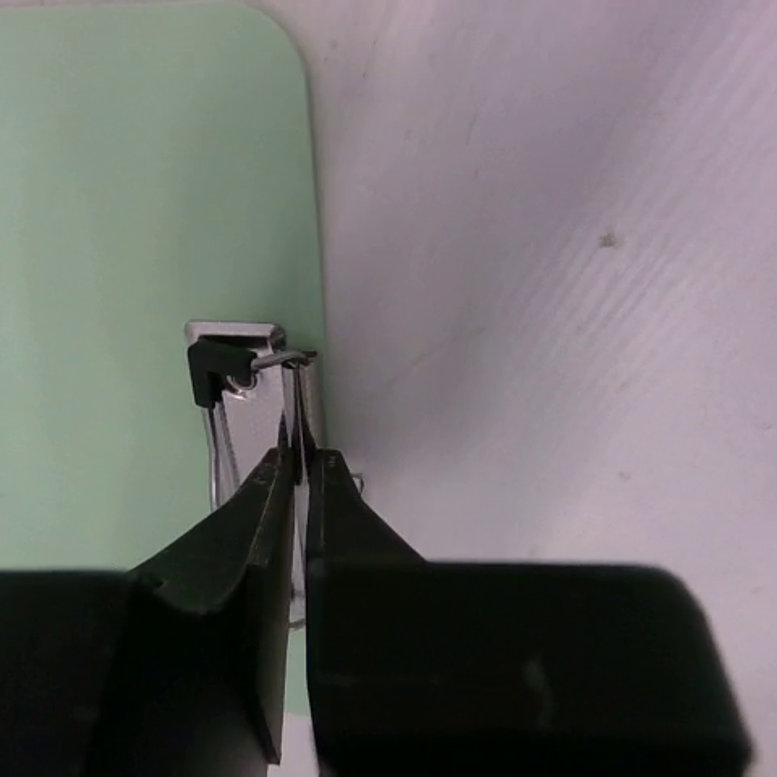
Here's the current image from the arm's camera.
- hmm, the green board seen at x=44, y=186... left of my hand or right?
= left
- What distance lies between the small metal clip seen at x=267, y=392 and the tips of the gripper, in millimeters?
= 20
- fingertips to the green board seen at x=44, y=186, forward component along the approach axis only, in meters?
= 0.036
